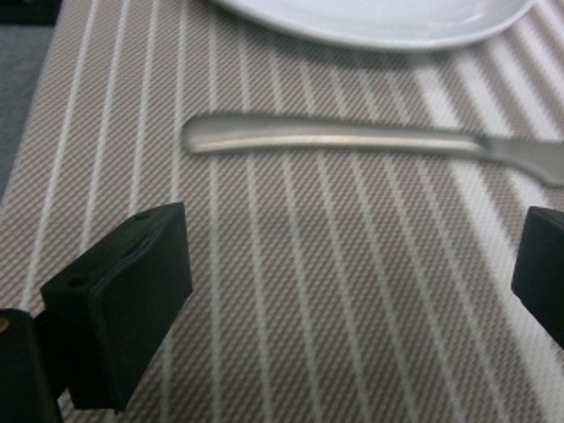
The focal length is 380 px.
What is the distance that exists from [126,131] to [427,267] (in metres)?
0.116

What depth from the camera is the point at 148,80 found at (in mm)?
157

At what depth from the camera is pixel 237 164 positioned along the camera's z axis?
0.138 metres

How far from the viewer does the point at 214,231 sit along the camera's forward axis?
12.5 centimetres

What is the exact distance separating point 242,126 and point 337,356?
8.9 cm

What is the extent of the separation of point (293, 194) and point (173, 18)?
108 millimetres

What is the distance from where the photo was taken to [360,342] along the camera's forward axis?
10.9 cm

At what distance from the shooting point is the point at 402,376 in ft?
0.343

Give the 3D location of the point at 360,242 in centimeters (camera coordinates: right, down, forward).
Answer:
(2.6, 1.0, 12.5)

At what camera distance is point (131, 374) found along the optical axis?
71 millimetres

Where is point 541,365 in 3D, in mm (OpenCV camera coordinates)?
(78, 46, 107)

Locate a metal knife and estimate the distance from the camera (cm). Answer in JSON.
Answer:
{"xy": [436, 141], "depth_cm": 14.8}

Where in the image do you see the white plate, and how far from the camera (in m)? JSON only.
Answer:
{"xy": [376, 20], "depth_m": 0.179}

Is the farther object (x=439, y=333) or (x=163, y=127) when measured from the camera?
(x=163, y=127)

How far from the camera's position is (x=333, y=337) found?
0.109m

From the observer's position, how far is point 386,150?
0.476 ft

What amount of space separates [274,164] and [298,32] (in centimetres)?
5.7

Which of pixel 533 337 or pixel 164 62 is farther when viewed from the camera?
pixel 164 62

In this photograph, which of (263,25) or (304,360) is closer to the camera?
(304,360)

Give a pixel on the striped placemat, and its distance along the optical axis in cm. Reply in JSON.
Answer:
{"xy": [296, 265], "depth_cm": 12.0}
